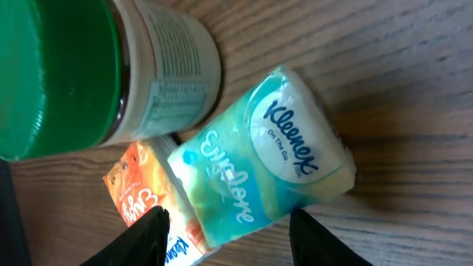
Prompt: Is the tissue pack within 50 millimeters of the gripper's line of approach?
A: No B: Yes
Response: B

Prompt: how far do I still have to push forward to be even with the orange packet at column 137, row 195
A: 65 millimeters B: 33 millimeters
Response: B

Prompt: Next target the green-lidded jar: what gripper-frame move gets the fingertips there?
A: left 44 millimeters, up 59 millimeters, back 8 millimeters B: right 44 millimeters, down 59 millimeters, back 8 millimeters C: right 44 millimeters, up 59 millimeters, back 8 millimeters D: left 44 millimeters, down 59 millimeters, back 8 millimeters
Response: A

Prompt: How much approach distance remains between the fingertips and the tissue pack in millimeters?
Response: 9 millimeters

